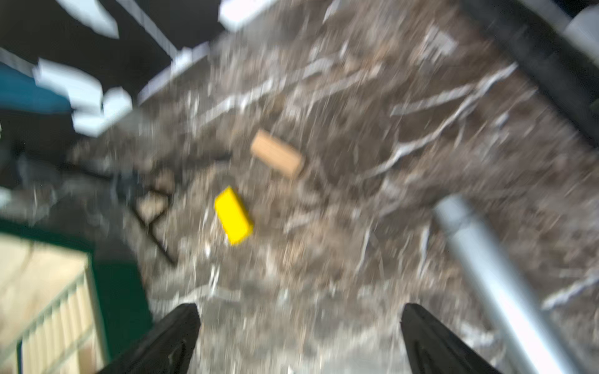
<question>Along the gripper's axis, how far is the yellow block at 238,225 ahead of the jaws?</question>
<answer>5.9 in forward.</answer>
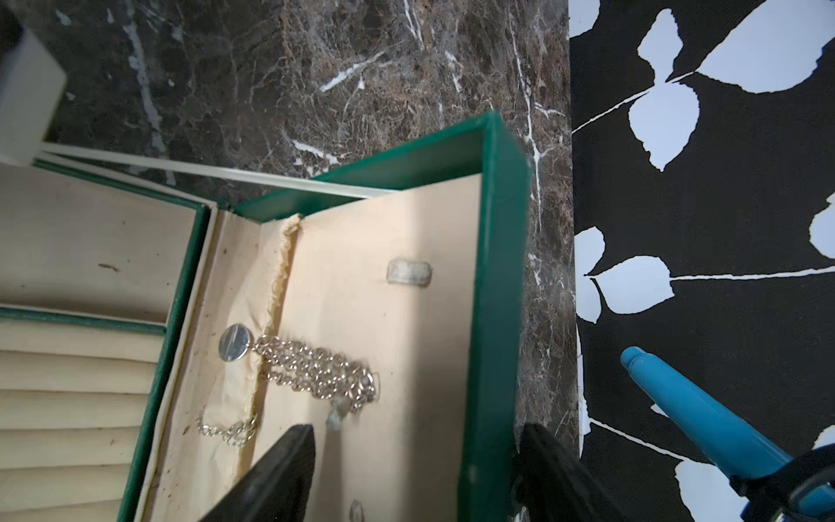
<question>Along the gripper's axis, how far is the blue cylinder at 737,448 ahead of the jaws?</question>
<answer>2.0 in forward.</answer>
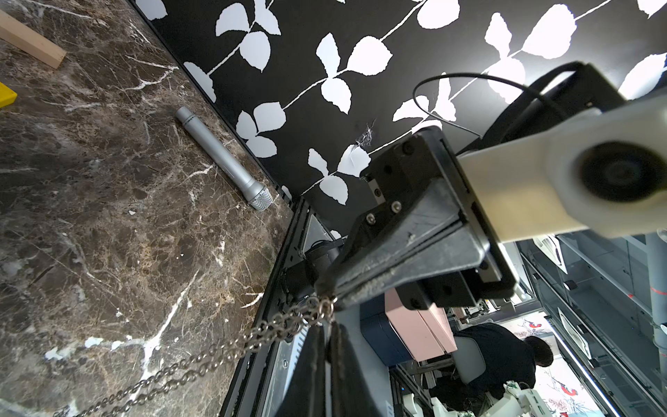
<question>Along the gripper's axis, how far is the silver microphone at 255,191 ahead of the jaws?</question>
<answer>14.7 in forward.</answer>
